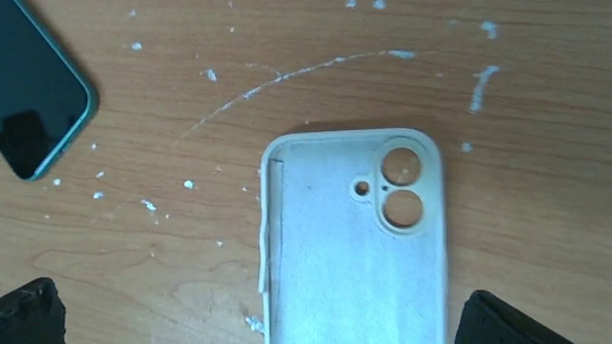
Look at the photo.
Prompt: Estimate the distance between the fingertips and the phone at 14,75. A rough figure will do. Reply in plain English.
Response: Measured at the fingertips, my distance to the phone at 14,75 is 229 millimeters.

